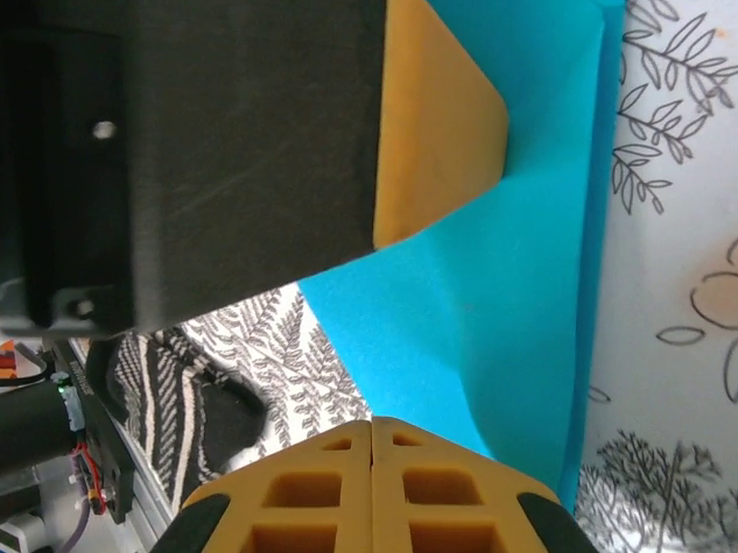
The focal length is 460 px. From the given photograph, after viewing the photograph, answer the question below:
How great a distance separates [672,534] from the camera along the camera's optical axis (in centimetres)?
8.4

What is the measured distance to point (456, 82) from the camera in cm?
7.0

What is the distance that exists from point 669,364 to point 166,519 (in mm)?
314

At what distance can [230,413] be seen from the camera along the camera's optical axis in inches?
6.98

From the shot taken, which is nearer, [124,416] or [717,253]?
[717,253]

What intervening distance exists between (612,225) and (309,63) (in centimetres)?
6.0

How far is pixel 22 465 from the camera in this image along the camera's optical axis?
342mm

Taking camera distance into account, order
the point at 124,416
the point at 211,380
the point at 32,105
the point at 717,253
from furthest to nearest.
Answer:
1. the point at 124,416
2. the point at 211,380
3. the point at 717,253
4. the point at 32,105

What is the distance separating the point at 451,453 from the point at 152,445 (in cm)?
22.5

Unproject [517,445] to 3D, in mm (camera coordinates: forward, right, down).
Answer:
(101, 33, 37)

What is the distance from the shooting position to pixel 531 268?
0.305ft

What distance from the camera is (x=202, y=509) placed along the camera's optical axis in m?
0.061

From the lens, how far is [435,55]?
0.208ft

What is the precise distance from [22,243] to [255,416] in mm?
135

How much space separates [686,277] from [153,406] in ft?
0.794

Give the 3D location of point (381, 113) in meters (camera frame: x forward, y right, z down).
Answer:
(0.061, 0.002, -0.022)

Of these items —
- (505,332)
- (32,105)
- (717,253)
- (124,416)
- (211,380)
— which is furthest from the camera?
(124,416)

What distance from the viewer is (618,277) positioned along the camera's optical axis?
8.3cm

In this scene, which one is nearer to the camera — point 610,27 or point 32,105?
point 32,105

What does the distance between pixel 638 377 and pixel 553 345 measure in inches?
0.62

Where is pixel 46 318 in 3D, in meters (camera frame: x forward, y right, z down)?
(0.057, -0.041, 0.005)

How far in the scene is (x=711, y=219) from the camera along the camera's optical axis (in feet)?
0.237

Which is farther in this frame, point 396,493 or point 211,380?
point 211,380
